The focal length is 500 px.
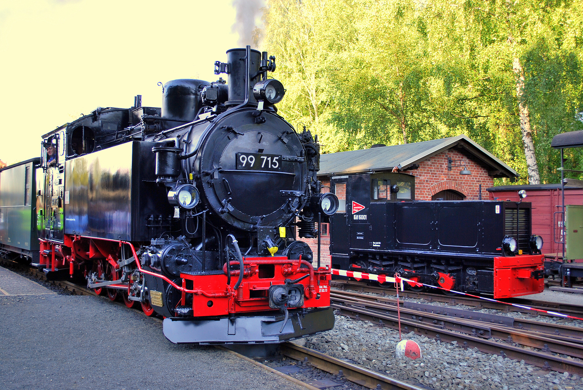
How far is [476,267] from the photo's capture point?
8.94 meters

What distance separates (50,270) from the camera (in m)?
10.2

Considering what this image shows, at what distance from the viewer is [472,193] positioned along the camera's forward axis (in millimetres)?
13648

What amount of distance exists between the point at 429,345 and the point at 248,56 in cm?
412

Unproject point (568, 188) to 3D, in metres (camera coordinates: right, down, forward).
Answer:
(7.16, -0.16, 12.88)

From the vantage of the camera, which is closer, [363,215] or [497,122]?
[363,215]

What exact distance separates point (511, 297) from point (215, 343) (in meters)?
6.00

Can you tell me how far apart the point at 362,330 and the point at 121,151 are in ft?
12.9

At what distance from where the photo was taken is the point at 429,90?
18391 mm

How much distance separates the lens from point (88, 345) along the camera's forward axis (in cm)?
543

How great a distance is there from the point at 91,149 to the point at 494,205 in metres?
7.18

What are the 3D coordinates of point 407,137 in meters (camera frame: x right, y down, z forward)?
(4.44, -2.20, 19.08)

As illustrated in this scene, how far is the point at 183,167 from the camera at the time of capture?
19.8ft

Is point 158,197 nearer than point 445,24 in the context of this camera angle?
Yes

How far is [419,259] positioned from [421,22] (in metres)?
13.3

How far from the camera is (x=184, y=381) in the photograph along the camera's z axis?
431cm

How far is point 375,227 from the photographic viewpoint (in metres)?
10.4

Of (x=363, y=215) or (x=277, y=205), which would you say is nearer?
(x=277, y=205)

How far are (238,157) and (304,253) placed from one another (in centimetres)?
139

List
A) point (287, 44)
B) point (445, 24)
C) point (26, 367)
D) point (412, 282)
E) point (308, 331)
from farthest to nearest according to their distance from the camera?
point (287, 44) → point (445, 24) → point (412, 282) → point (308, 331) → point (26, 367)

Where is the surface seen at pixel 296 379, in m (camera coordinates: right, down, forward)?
(0.04, 1.60, 4.32)

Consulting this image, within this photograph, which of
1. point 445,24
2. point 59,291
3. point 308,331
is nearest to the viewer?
point 308,331

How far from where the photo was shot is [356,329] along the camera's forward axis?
655cm
